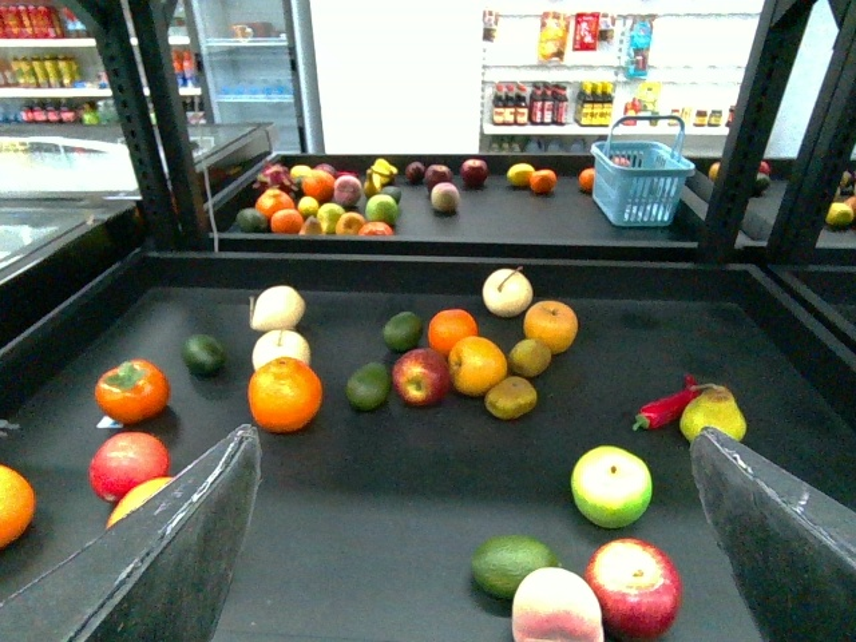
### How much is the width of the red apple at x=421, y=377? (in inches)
That'd be about 3.1 in.

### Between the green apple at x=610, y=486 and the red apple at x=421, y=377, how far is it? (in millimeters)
About 280 mm.

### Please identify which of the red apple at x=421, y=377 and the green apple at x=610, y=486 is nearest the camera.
The green apple, I think.

